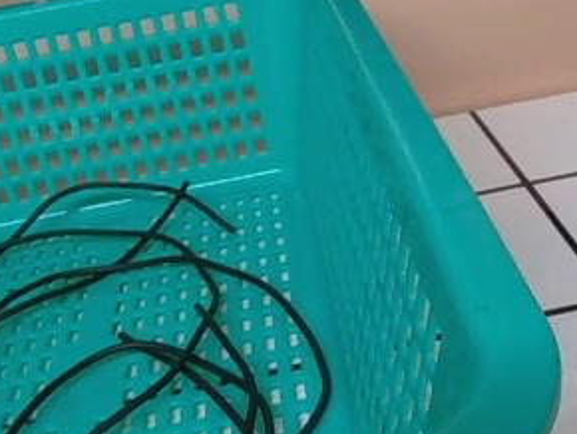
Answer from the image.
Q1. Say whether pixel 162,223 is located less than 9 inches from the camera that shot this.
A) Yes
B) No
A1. B) No

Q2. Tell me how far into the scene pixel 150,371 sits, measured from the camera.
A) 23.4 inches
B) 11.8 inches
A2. B) 11.8 inches

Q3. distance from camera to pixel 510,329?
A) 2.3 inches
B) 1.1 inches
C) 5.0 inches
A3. C) 5.0 inches

